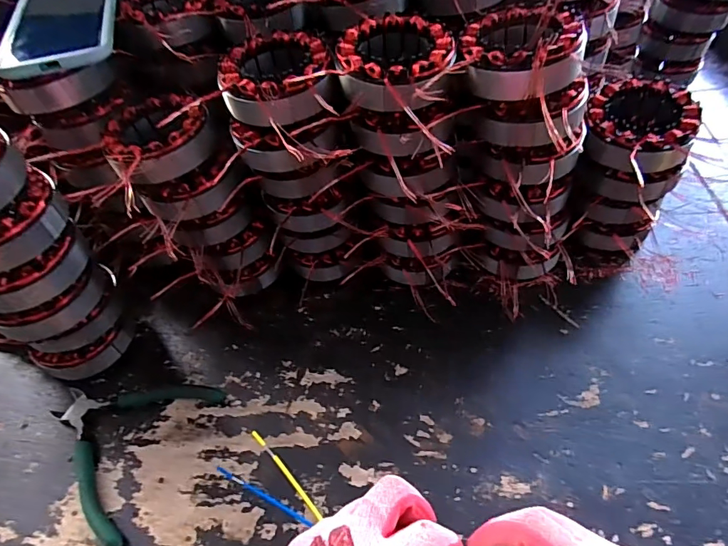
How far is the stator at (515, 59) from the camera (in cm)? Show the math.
Endpoints: (458, 44), (586, 44)
True span ≈ 9.3 cm
Span in pixels = 586 - 458 = 128 px
Focal length ≈ 450 px
Depth = focal length · true span / span in pixels = 450 · 9.3 / 128 = 32.7 cm
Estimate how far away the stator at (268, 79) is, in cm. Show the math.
Endpoints: (217, 79), (333, 79)
True span ≈ 9.0 cm
Span in pixels = 333 - 217 = 116 px
Depth = focal length · true span / span in pixels = 450 · 9.0 / 116 = 34.9 cm
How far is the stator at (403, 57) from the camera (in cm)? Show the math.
Endpoints: (335, 56), (456, 56)
True span ≈ 9.0 cm
Span in pixels = 456 - 335 = 121 px
Depth = focal length · true span / span in pixels = 450 · 9.0 / 121 = 33.5 cm
